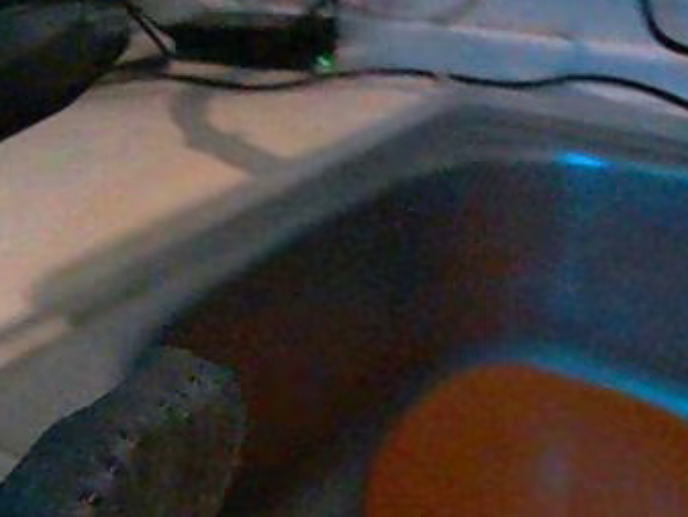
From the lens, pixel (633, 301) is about 50 centimeters away.
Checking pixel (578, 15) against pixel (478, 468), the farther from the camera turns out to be pixel (578, 15).
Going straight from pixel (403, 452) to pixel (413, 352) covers 7 centimeters.
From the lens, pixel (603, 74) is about 55 centimeters away.
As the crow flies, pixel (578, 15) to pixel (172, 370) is 52 centimeters.
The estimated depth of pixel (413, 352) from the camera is 51 centimeters.
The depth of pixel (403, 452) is 48 centimeters.
